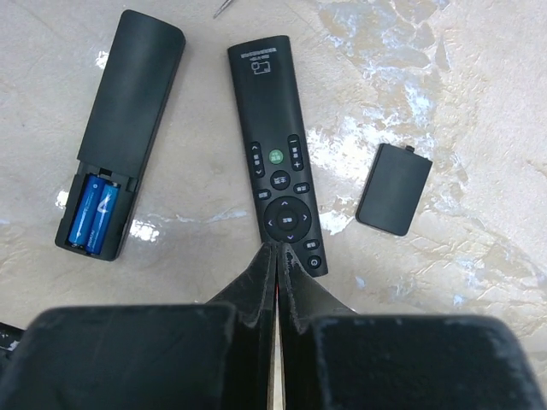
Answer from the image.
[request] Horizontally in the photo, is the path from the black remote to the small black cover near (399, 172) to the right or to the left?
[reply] right
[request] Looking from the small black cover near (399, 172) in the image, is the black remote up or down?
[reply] up
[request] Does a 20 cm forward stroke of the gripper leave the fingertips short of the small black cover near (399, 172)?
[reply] No
